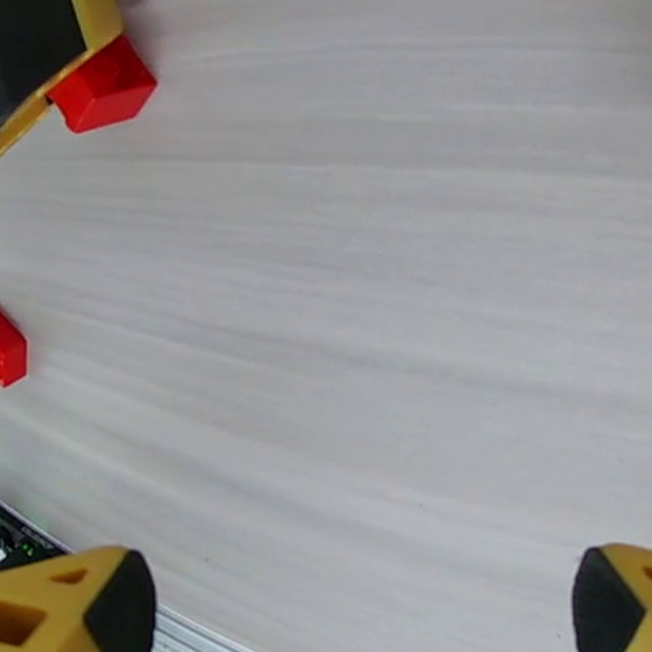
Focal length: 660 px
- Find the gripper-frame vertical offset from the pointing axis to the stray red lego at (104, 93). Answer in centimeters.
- You'd move 4.2 cm up.
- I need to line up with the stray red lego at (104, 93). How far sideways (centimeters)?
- Close to 9.4 cm to the left.
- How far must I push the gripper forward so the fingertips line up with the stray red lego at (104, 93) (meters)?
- 0.148 m.
